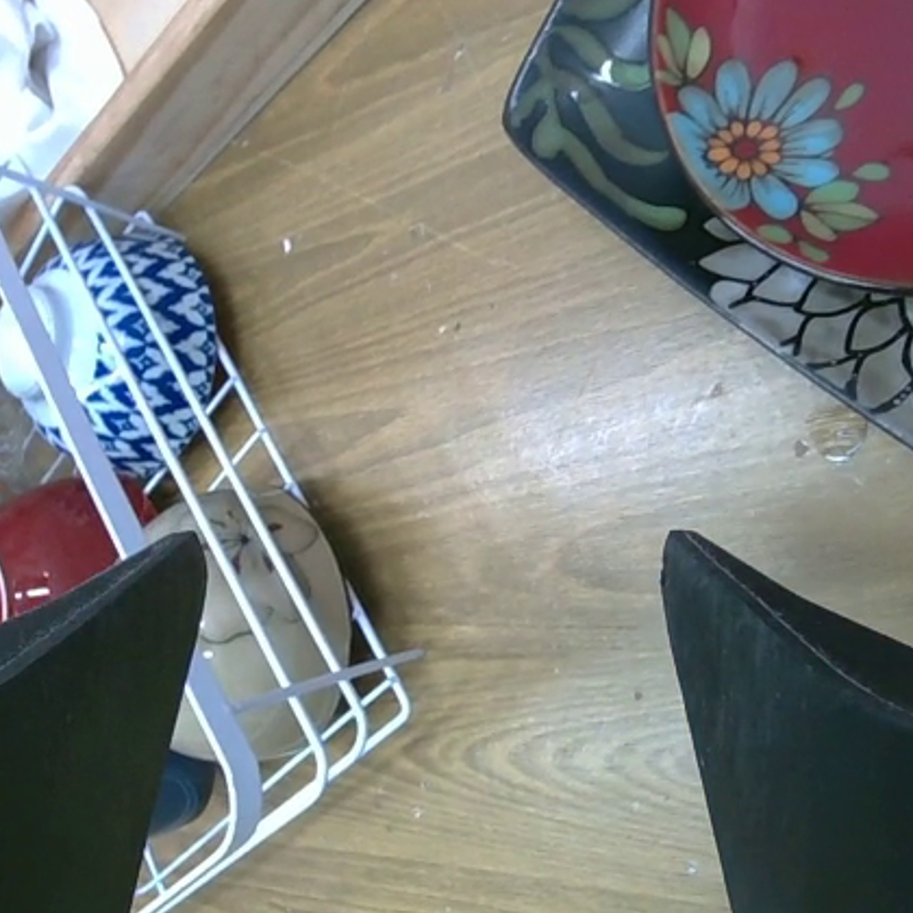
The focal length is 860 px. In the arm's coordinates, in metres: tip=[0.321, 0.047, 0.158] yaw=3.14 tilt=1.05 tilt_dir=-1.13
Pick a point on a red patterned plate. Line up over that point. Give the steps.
Red patterned plate: at (905, 96)
Going straight down, the gripper lands at: (723, 508)
Gap right in the picture ≈ 0.058 m
Gap up in the picture ≈ 0.107 m
Picture right, in the arm's axes = (cos(yaw), sin(yaw)) = (cos(3.14), sin(3.14)) = (-1.000, 0.002)
Picture up, in the arm's axes = (-sin(yaw), cos(yaw)) = (-0.002, -1.000)
Move = gap right × picture right + gap up × picture up = 0.058 × (-1.000, 0.002) + 0.107 × (-0.002, -1.000) = (-0.058, -0.107) m
Goal = tip + move = (0.321, 0.047) + (-0.058, -0.107) = (0.263, -0.060) m
Length of the move = √((-0.058)² + (-0.107)²) = 0.122 m
Lined up before moving (within 0.02 m)? 0.122 ≥ 0.02, so no
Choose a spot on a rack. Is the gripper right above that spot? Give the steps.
Rack: at (244, 440)
Going straight down, the gripper lands at: (723, 508)
Gap right in the picture ≈ -0.222 m
Gap up in the picture ≈ 0.026 m
Picture right, in the arm's axes = (cos(yaw), sin(yaw)) = (cos(3.14), sin(3.14)) = (-1.000, 0.002)
Picture up, in the arm's axes = (-sin(yaw), cos(yaw)) = (-0.002, -1.000)
Move = gap right × picture right + gap up × picture up = -0.222 × (-1.000, 0.002) + 0.026 × (-0.002, -1.000) = (0.222, -0.026) m
Goal = tip + move = (0.321, 0.047) + (0.222, -0.026) = (0.543, 0.021) m
Length of the move = √(0.222² + (-0.026)²) = 0.224 m
Lined up (within 0.02 m)? 0.224 ≥ 0.02, so no
